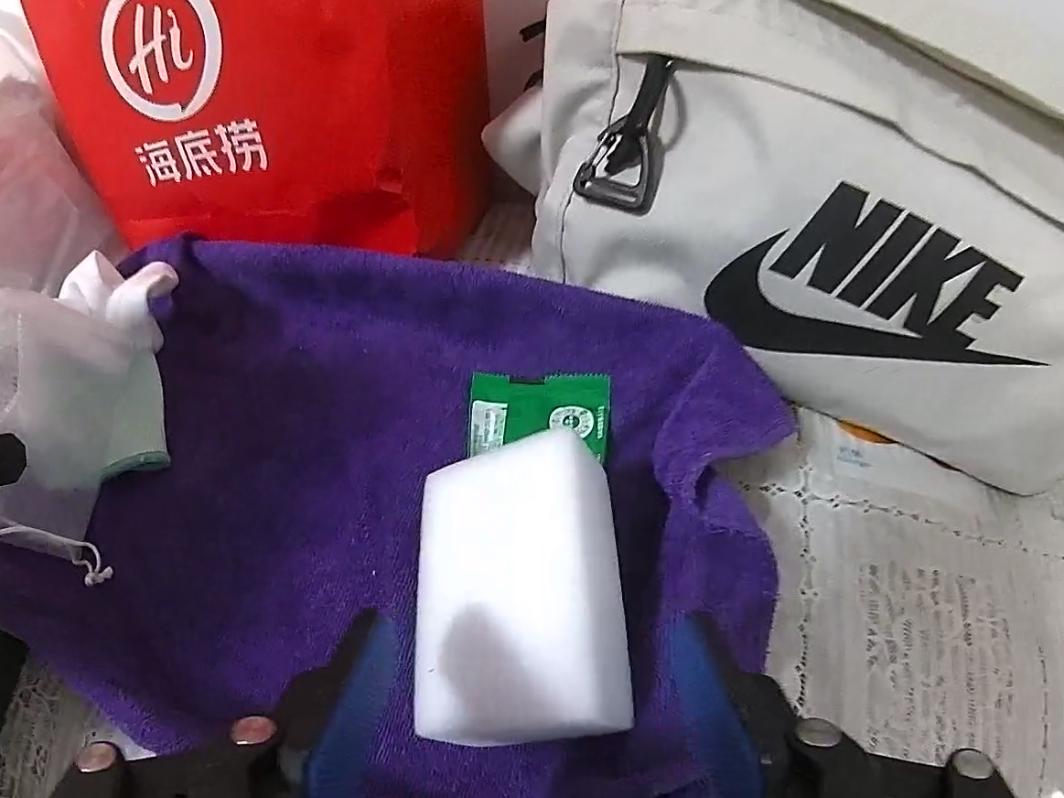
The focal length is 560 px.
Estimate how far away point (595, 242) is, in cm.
20.9
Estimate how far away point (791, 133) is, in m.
0.153
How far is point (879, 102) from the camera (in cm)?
13.5
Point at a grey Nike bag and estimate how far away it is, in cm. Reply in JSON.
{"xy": [789, 148], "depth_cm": 15.5}
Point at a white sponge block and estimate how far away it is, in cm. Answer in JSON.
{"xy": [521, 607], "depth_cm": 13.2}
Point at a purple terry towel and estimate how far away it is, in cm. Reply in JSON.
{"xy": [317, 376], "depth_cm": 23.6}
